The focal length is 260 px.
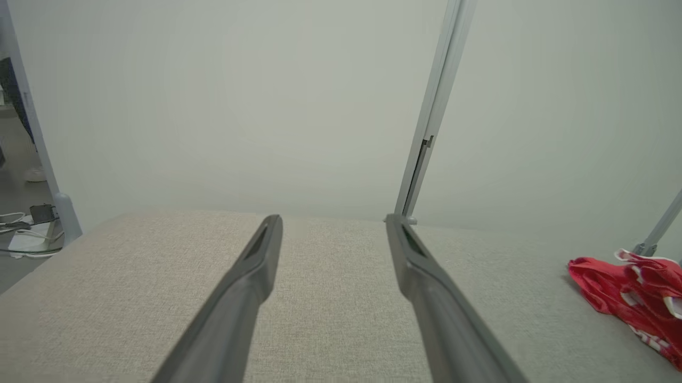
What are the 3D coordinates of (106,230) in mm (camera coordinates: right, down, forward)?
(-364, 44, 396)

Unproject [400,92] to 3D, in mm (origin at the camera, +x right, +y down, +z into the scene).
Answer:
(156, -281, 668)

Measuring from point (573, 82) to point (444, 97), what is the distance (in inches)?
14.49

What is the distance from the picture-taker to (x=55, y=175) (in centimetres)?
67.4

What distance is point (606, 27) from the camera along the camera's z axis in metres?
0.63

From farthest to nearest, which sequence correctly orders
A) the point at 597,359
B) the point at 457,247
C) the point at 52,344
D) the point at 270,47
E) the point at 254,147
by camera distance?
the point at 254,147, the point at 270,47, the point at 457,247, the point at 597,359, the point at 52,344

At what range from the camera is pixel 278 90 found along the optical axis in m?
0.64

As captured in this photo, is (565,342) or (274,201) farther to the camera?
(274,201)

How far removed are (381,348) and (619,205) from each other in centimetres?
114.0

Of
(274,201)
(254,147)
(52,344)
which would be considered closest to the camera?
(52,344)

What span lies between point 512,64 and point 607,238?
0.80m

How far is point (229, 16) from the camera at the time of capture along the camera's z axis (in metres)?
0.56

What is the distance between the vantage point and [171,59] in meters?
0.58

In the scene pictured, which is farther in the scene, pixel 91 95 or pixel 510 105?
pixel 510 105

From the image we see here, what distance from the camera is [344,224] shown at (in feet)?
1.58

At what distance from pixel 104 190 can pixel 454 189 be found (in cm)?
101.8

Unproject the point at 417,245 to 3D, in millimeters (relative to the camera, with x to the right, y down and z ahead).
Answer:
(26, 15, 87)

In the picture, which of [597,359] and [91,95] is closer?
[597,359]

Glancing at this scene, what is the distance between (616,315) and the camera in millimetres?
336

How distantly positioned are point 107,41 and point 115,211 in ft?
1.46

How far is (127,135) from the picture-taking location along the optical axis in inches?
25.47

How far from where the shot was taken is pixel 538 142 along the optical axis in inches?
29.86

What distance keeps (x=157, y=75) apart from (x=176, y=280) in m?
0.54
